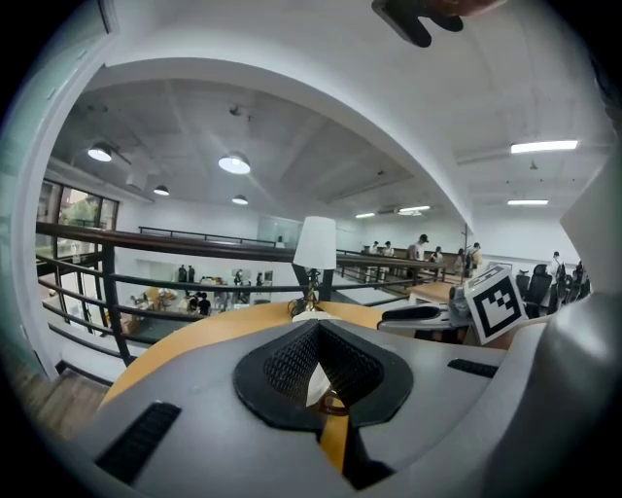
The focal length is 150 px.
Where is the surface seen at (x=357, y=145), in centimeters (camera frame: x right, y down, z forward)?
(96.1, -235.5, 289.6)

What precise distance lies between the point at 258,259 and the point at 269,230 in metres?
5.356

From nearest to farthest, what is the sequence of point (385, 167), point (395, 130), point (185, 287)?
1. point (185, 287)
2. point (395, 130)
3. point (385, 167)

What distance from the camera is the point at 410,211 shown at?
5.024 metres

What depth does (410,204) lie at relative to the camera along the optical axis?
16.875 ft

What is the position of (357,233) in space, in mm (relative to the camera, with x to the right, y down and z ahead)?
(1946, -673, 6632)

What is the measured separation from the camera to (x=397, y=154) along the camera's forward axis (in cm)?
129.1

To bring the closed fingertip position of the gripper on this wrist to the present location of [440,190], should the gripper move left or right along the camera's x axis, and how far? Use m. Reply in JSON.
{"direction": "right", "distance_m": 1.891}

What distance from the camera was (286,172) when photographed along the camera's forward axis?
448.5 centimetres

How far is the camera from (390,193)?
4677 millimetres

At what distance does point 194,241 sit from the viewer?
0.583m

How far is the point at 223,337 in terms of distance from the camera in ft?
1.075

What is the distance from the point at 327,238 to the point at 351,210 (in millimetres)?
6768

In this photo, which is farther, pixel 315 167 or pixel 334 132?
pixel 315 167

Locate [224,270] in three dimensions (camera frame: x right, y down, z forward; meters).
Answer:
(-3.498, 0.863, 5.121)

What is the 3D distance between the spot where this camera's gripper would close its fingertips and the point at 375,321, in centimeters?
55.8

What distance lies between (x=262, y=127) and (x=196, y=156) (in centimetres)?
248.7

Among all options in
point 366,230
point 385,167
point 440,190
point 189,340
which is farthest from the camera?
point 366,230

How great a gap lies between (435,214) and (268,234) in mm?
6731

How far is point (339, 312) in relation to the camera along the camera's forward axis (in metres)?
0.605

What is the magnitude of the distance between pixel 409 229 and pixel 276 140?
573.7cm

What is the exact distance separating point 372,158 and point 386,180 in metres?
1.144

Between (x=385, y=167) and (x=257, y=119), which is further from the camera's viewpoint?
(x=385, y=167)

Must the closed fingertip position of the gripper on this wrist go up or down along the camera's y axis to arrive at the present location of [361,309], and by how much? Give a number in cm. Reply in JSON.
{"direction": "down", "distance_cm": 24.2}

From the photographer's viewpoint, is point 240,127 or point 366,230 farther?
point 366,230

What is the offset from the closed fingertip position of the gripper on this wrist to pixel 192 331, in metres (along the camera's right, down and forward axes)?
(-0.345, 0.176, 0.197)

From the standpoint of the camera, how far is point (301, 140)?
2.993 metres
